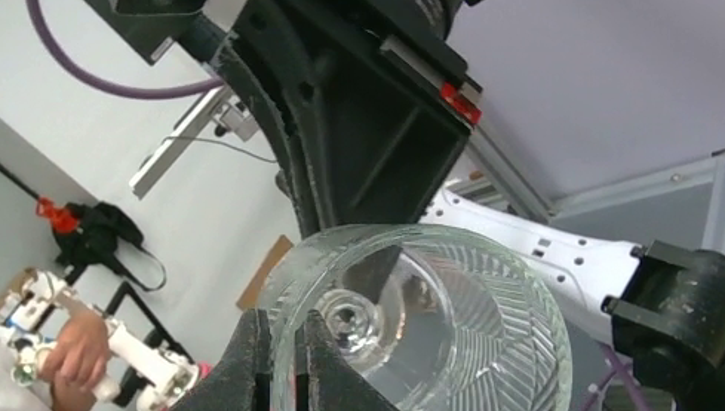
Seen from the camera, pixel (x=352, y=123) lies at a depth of two hundred forty-nine millimetres.
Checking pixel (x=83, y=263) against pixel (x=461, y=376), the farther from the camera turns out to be pixel (x=83, y=263).
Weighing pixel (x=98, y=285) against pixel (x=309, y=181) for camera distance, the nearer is pixel (x=309, y=181).
